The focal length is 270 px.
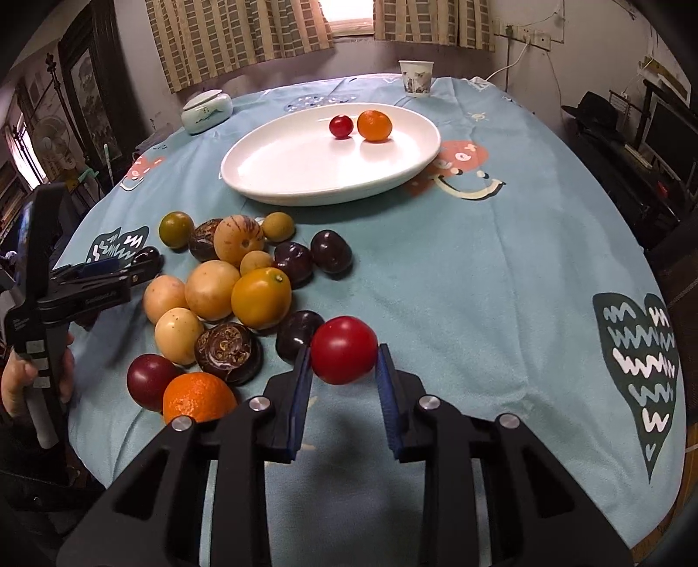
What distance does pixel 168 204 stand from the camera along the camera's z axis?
30.5 centimetres

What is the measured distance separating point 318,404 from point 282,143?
1.101 ft

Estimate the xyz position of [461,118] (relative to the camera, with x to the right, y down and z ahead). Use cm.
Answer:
(18.4, -26.5, 33.7)

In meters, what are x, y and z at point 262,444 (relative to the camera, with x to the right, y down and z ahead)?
(-0.023, 0.044, 0.061)

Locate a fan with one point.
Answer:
[55, 139]

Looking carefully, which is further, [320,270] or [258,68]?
[258,68]

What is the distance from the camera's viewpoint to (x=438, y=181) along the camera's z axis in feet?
0.805

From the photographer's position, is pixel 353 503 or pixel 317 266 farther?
pixel 317 266

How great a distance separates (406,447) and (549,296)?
15.9 cm

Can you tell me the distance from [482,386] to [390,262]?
10.7cm

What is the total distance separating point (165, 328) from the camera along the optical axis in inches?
5.79

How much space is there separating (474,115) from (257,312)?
1.454 feet

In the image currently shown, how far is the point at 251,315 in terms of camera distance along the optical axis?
15.3 centimetres

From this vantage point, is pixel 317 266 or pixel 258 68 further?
pixel 258 68

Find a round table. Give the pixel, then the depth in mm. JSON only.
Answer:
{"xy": [501, 270], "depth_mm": 172}

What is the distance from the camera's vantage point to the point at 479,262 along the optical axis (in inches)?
7.08

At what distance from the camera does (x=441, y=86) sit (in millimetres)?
475

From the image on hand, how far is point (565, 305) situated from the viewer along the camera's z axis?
14.3cm

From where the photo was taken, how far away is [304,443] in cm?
12.6

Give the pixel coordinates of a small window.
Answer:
(347, 18)
